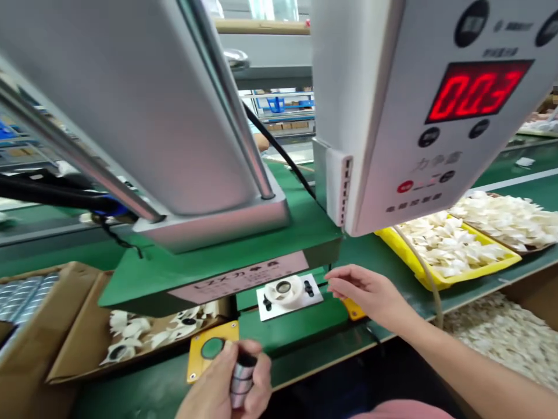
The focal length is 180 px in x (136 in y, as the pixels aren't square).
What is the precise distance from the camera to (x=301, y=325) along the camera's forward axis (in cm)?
28.1

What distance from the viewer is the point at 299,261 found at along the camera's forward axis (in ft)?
0.367

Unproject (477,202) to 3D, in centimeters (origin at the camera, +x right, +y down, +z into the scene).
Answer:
(51.0, -2.5, 38.2)

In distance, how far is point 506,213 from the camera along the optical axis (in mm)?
331

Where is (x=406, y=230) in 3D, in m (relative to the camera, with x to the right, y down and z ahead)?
(0.311, 0.070, 0.401)

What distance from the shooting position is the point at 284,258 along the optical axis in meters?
0.104

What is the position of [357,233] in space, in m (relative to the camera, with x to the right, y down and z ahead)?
(0.047, 0.019, 0.105)

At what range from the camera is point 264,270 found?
10.9 centimetres

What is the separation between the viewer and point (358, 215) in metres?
0.096

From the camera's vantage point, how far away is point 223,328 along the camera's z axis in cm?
31.1

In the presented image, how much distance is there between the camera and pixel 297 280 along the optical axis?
11.43 inches

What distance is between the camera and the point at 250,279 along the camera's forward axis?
112 mm
